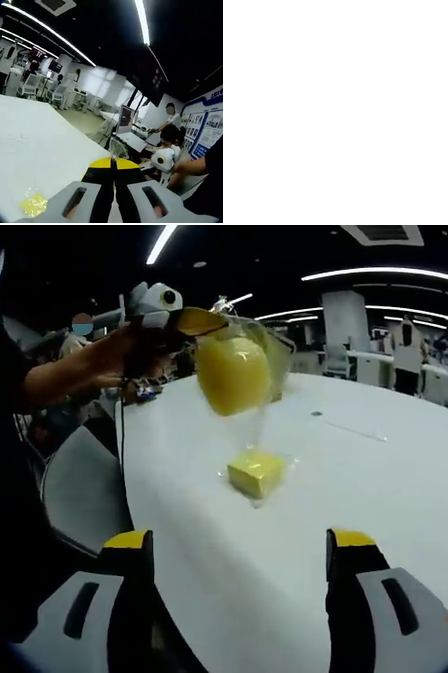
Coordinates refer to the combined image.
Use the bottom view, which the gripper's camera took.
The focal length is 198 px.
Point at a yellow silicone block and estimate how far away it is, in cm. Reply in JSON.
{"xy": [258, 473], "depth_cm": 32.9}
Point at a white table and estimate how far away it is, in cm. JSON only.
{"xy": [405, 496], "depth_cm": 25.4}
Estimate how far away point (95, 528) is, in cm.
22.8
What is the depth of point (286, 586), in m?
0.19
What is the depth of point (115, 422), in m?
1.02
